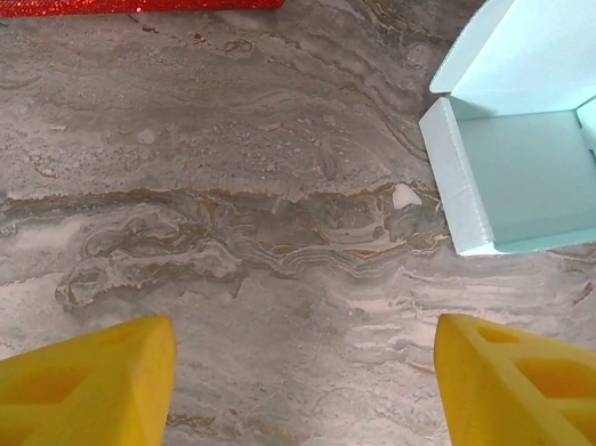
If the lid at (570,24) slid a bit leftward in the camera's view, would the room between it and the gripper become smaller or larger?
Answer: Smaller.
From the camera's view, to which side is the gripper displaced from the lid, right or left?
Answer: Left.
